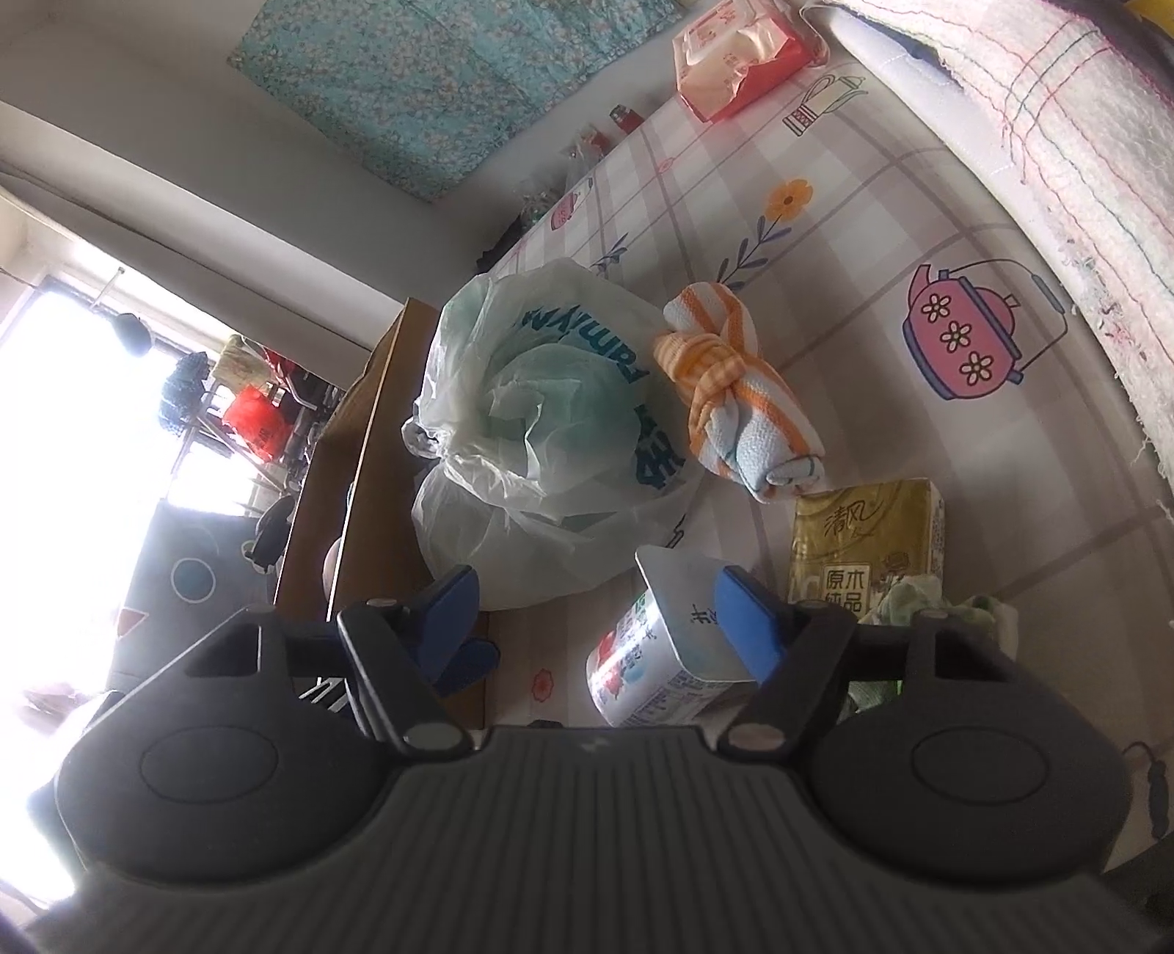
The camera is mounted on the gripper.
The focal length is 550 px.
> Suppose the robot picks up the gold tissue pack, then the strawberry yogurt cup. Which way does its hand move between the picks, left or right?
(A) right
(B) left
(B) left
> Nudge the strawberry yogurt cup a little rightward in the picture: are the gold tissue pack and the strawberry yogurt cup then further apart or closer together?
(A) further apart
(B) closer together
(B) closer together
